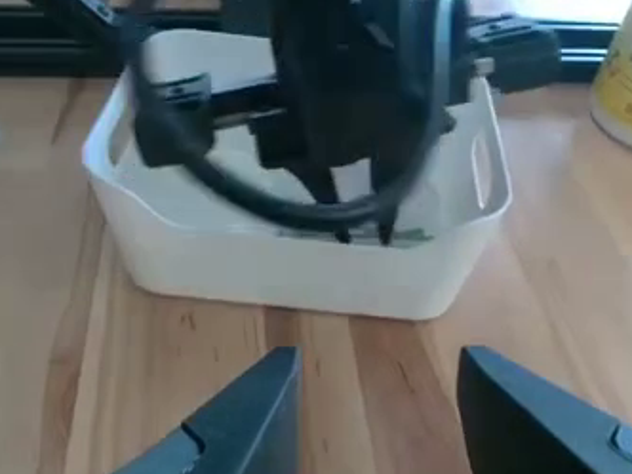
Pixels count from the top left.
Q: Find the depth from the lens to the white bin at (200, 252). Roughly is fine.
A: ~29cm.
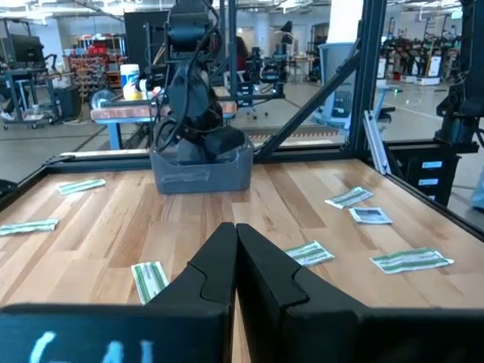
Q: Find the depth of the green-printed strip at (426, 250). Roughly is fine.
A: ~42cm.
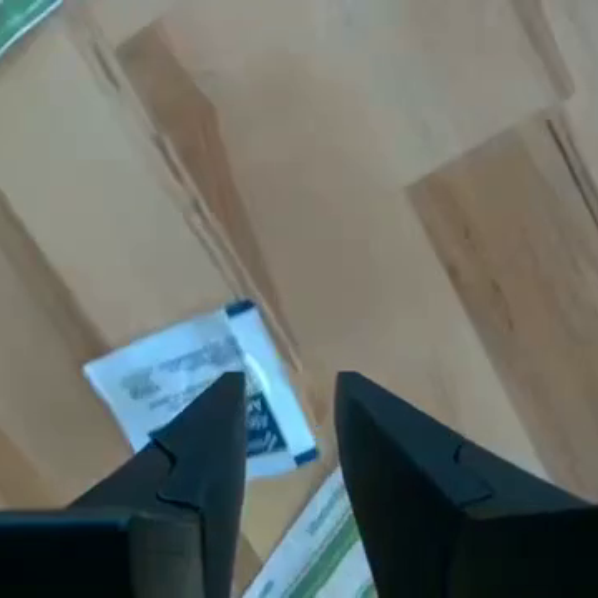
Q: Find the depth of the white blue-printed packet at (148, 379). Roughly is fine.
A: ~16cm.
